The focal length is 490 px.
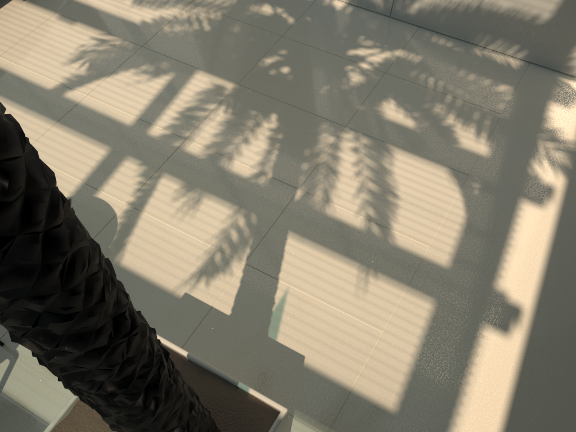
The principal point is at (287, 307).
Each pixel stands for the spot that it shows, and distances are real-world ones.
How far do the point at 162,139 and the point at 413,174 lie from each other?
2.16 meters

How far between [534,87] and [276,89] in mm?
2373

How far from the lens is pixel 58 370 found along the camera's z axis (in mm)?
1141

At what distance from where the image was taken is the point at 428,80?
4.58m

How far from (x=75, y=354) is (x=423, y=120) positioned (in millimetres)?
4067

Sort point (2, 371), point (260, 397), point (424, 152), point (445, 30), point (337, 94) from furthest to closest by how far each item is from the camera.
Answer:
point (445, 30)
point (337, 94)
point (424, 152)
point (2, 371)
point (260, 397)

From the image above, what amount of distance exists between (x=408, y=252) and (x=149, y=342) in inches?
107

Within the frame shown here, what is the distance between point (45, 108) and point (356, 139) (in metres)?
2.84

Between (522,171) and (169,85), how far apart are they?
10.6 feet

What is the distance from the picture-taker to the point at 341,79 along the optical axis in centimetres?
460

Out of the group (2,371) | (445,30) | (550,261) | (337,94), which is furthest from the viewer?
(445,30)

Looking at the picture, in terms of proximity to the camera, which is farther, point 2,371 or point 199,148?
point 199,148

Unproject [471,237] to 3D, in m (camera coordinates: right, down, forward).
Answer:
(1.40, -0.54, 3.74)

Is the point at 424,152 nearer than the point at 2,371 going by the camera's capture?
No

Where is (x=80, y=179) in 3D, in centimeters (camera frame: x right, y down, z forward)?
(-172, -106, 406)

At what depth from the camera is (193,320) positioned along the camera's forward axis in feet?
11.3

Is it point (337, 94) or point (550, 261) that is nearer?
point (550, 261)

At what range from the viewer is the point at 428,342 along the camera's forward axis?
3340 mm

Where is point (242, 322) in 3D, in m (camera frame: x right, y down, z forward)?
(-0.32, 0.10, 3.43)

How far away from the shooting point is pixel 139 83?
461 cm

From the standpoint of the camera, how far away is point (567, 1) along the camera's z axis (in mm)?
4237

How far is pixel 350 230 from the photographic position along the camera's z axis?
3.79 m

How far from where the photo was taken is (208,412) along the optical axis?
237 cm
